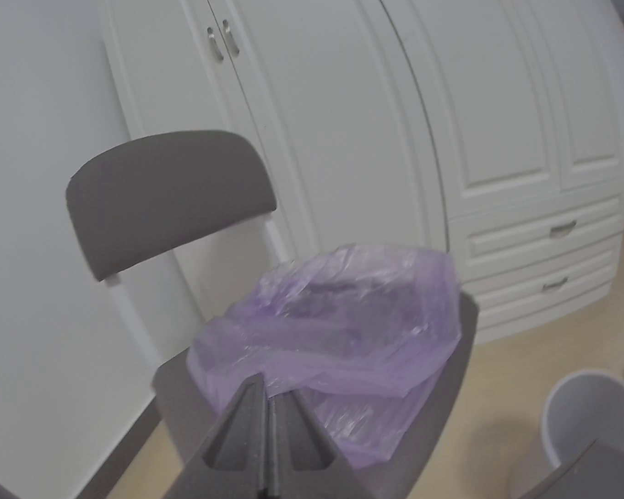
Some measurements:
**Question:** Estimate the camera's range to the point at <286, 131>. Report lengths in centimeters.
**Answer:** About 54.2 centimeters.

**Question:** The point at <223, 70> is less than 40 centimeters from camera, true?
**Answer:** No

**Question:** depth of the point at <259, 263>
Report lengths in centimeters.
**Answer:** Somewhere near 67.0 centimeters.

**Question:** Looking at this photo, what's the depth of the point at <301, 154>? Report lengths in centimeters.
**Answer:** 55.9 centimeters.

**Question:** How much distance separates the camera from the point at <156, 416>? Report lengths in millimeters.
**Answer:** Somewhere near 623 millimeters.

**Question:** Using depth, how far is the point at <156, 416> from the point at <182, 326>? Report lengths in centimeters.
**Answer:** The distance is about 38.7 centimeters.

